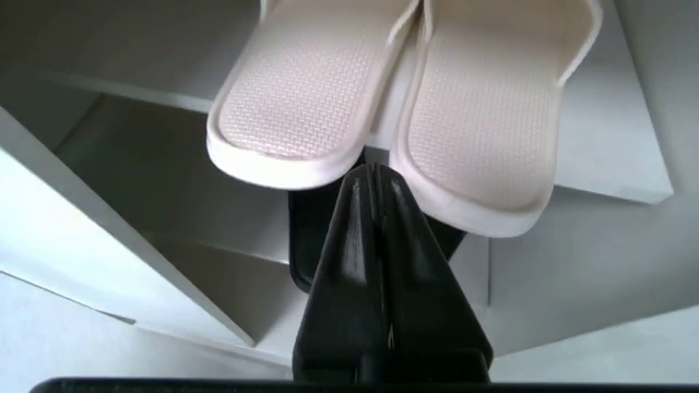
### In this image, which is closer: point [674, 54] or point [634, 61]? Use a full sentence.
Of point [674, 54] and point [634, 61], the shallower in depth is point [674, 54].

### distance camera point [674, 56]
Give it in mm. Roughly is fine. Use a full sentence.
In camera coordinates, point [674, 56] has a depth of 248 mm.

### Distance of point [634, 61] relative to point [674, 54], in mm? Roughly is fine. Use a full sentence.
The estimated distance from point [634, 61] to point [674, 54] is 43 mm.

